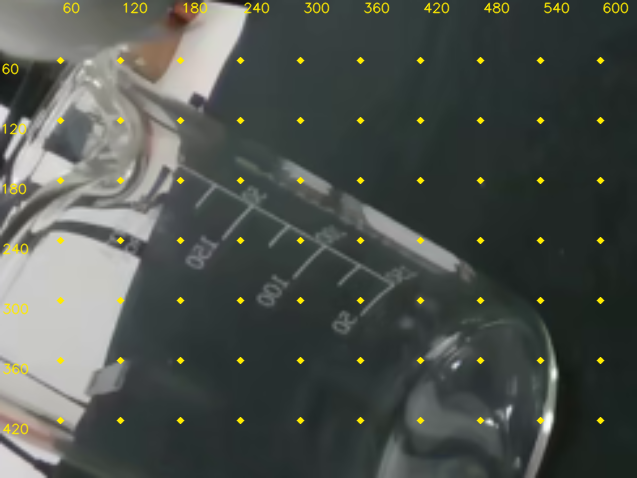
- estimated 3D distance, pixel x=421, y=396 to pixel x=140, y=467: 56 millimeters.
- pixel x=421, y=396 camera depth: 228 millimeters.
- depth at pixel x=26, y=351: 186 millimeters.
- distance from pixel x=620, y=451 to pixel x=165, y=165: 83 millimeters.
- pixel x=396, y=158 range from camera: 337 millimeters.
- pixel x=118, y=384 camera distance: 195 millimeters.
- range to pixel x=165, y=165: 182 millimeters.
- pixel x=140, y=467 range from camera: 203 millimeters.
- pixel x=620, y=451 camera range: 192 millimeters.
